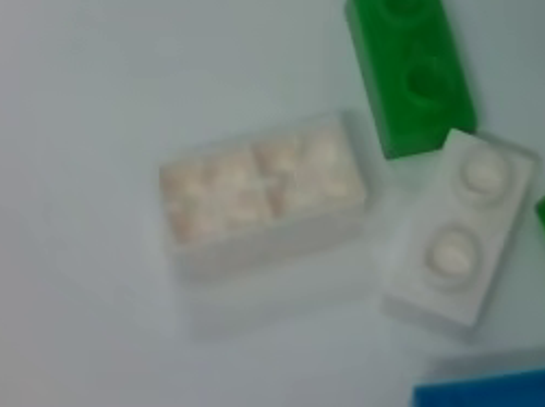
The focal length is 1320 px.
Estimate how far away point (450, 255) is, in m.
0.217
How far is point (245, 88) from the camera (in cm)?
22.8
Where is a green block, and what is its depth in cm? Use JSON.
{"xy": [406, 48], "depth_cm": 23.0}
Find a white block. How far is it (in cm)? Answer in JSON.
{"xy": [275, 194], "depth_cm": 21.8}
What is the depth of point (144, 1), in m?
0.233
